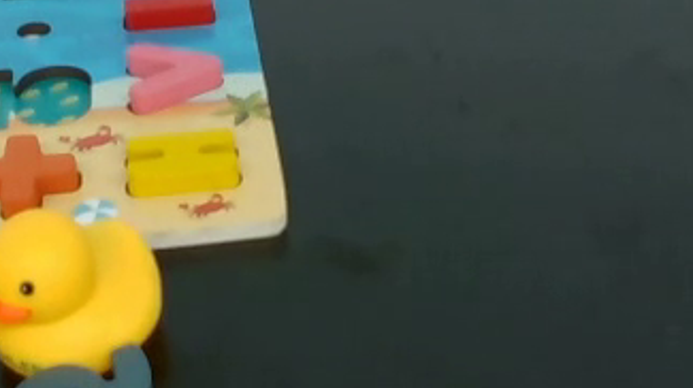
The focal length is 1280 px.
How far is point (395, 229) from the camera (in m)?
0.347
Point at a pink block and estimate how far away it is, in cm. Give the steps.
Pixel: (171, 73)
Opposite edges: (141, 77), (222, 77)
Size in pixels = 222 - 141 = 81 px
Physical size ~ 2.6 cm
Distance = focal length * physical size / size in pixels = 1280 * 2.6 / 81 = 41.1 cm
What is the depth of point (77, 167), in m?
0.376
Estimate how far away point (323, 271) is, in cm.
33.5
